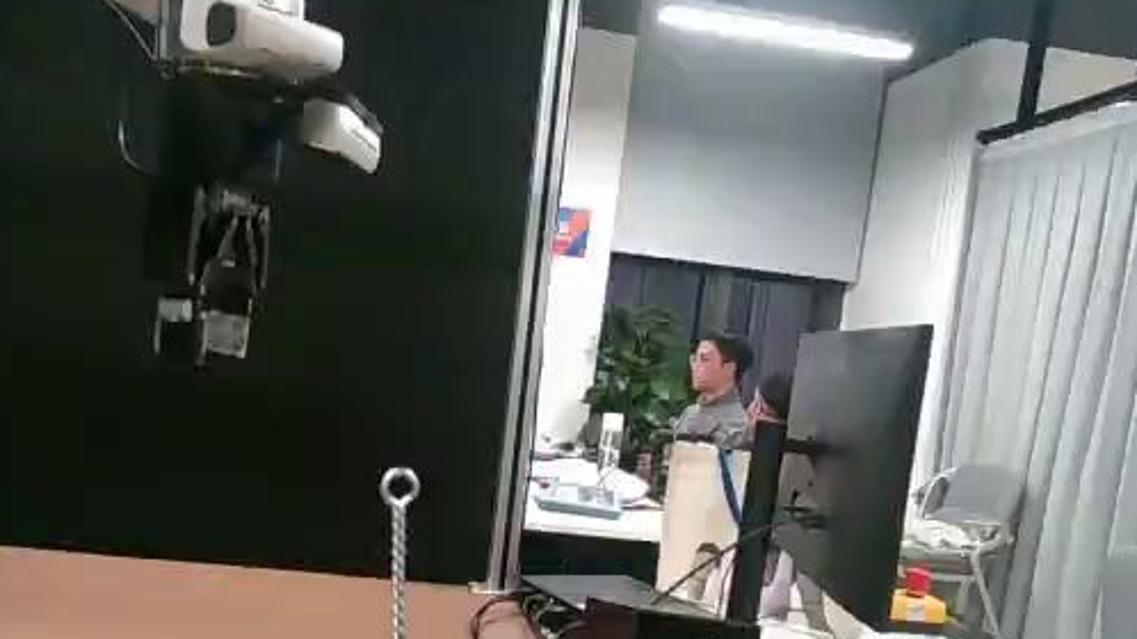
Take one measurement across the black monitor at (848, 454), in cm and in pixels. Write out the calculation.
Real size ≈ 31.4 cm
Edges: (828, 593), (867, 329)
Apparent size = sqrt((867 - 828)^2 + (593 - 329)^2) = 267 px
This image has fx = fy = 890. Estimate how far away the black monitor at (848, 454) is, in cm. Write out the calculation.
Depth = focal length * real size / apparent size = 890 * 31.4 / 267 = 104.7 cm
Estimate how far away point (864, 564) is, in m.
0.959
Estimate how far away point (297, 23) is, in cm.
40.1
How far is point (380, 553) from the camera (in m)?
1.368
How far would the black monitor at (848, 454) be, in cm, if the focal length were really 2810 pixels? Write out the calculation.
Depth = focal length * real size / apparent size = 2810 * 31.4 / 267 = 330.5 cm
